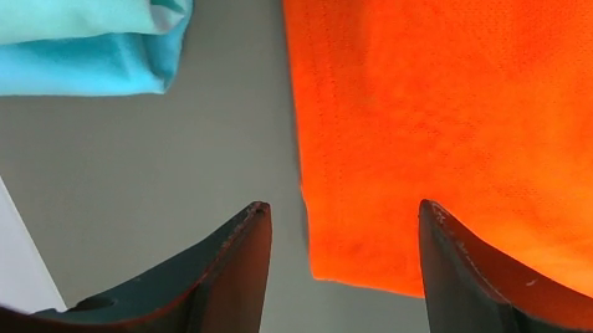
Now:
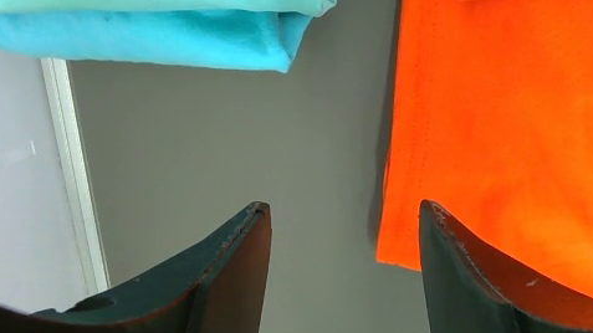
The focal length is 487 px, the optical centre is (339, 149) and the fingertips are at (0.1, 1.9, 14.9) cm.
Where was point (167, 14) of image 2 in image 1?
[8, 46]
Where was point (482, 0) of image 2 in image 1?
out of view
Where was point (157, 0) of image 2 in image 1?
out of view
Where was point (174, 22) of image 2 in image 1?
[21, 54]
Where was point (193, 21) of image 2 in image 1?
[41, 50]
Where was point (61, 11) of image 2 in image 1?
out of view
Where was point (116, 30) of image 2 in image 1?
out of view
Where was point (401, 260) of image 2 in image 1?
[338, 276]
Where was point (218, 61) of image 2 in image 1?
[82, 89]
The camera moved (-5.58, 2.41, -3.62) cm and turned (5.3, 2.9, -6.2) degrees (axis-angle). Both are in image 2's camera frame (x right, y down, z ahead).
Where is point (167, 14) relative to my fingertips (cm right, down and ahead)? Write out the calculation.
Match in image 1: (8, 46)
Lens distortion: small
With the camera's turn undone = (8, 46) rotated by (-5.3, -2.9, 6.2) degrees = (-12, 53)
Parallax in x = -12 − 167 = -179 px
Pixels from centre = -12 − 339 = -351 px
Depth = (focal length × move right − pixels from centre × move ahead) / parallax = (487 × (-5.58) − (-351) × (-3.62)) / (-179) = (-2717.46 − 1270.62) / (-179) = -3988.08 / (-179) = 22.3 cm
Right of the camera ≈ -8.0 cm
Down from the camera ≈ -6.3 cm
Offset = (right, down, depth) − fingertips = (-8.0, -6.3, 22.3) − (0.1, 1.9, 14.9) = (-8.1, -8.2, 7.4) cm
Would the fingertips close on that exact spot? no
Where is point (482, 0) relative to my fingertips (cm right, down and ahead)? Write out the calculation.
Match in image 1: out of view, so can't triangulate
Depth by eye ≈ 22.1 cm
Right of the camera = (x − centre x) × depth / focal length = (482 − 339) × 22.1 / 487 = 6.5 cm
Down from the camera = (y − centre y) × depth / focal length = (0 − 149) × 22.1 / 487 = -6.8 cm
Offset = (right, down, depth) − fingertips = (6.5, -6.8, 22.1) − (0.1, 1.9, 14.9) = (6.4, -8.7, 7.2) cm
Would the fingertips close on that exact spot? no
